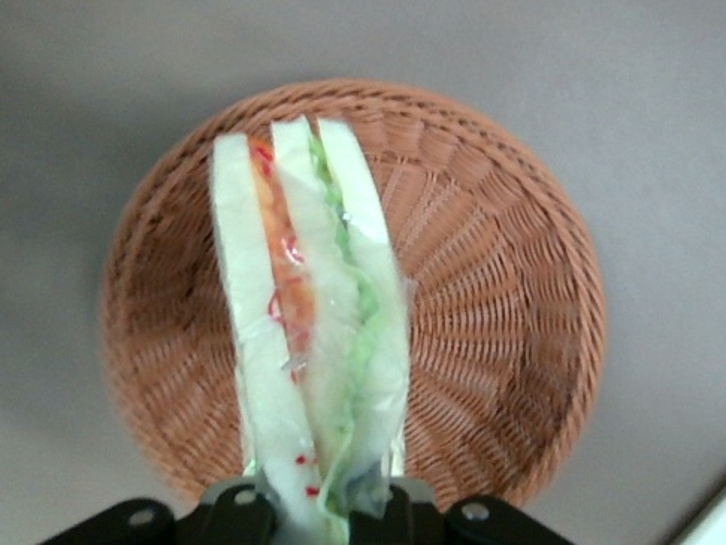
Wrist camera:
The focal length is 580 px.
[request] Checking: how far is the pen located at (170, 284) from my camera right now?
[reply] I'd need a view that shows the pen, and this one doesn't.
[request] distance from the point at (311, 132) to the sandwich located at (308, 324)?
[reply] Between the point at (311, 132) and the sandwich located at (308, 324), the distance is 55 mm.
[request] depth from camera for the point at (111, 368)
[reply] The point at (111, 368) has a depth from the camera of 356 mm.
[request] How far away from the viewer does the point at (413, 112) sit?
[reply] In this image, the depth of the point at (413, 112) is roughly 303 mm.
